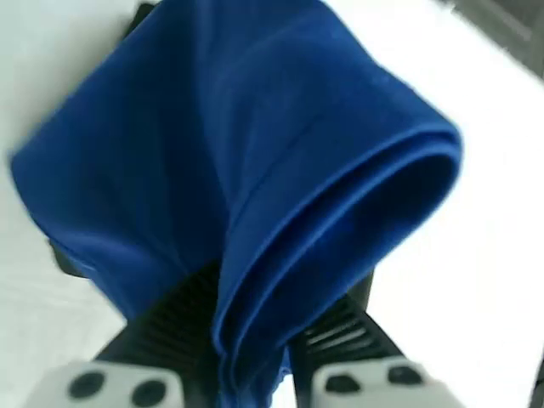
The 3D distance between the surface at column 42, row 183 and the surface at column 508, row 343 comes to 37.1 cm.
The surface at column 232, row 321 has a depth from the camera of 9.4 cm.
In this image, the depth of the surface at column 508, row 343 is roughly 33.4 cm.
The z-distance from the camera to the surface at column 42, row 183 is 18.8 cm.
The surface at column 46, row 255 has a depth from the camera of 20.3 cm.
